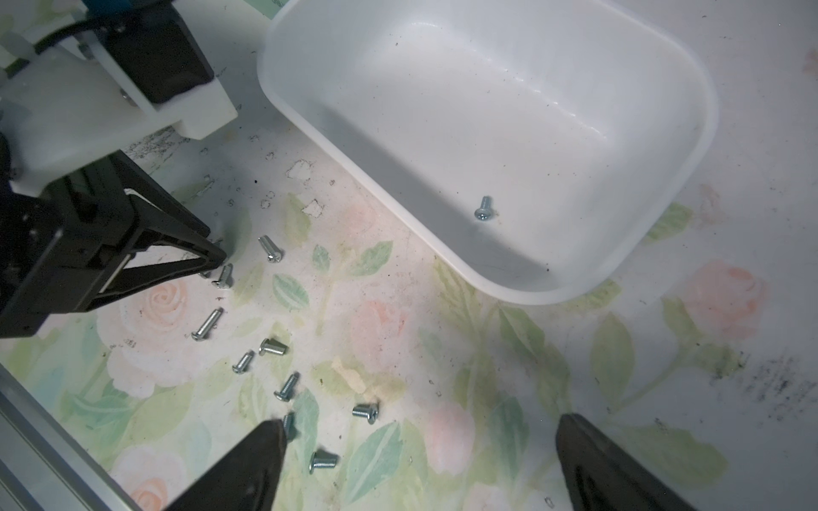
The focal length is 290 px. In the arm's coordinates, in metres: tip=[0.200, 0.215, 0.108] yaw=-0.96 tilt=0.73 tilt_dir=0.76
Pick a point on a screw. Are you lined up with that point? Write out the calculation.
Screw: pixel (200, 334)
Where the gripper would land, going straight down: (432, 385)
Error right in the image ≈ -0.173 m
Error up in the image ≈ 0.031 m
Image right, in the arm's axes = (cos(yaw), sin(yaw)) = (cos(-0.96), sin(-0.96)) = (0.574, -0.819)
Image up, in the arm's axes = (-sin(yaw), cos(yaw)) = (0.819, 0.574)
Move = error right × image right + error up × image up = -0.173 × (0.574, -0.819) + 0.031 × (0.819, 0.574) = (-0.074, 0.159) m
Target = tip + move = (0.200, 0.215) + (-0.074, 0.159) = (0.126, 0.374) m
Length of the move = √((-0.074)² + 0.159²) = 0.175 m
Lined up (within 0.02 m)? 0.175 ≥ 0.02, so no
